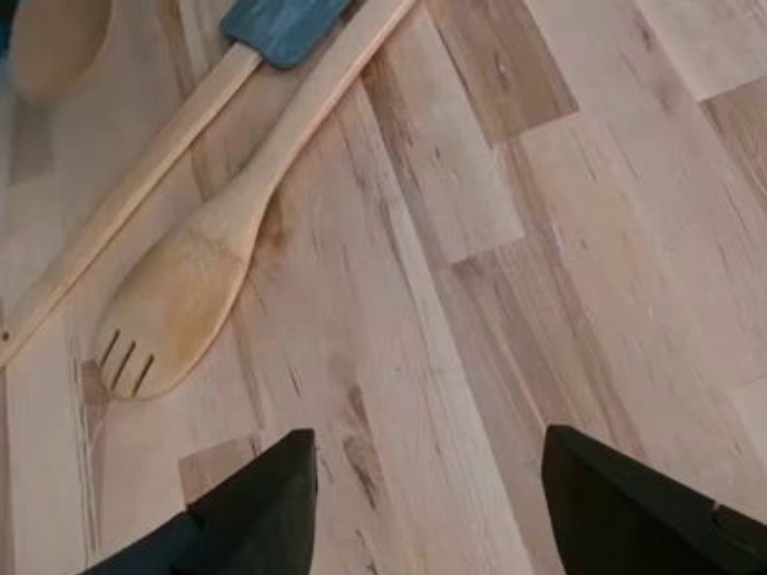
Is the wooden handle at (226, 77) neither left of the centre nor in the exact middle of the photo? no
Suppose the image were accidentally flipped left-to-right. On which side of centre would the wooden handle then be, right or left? right
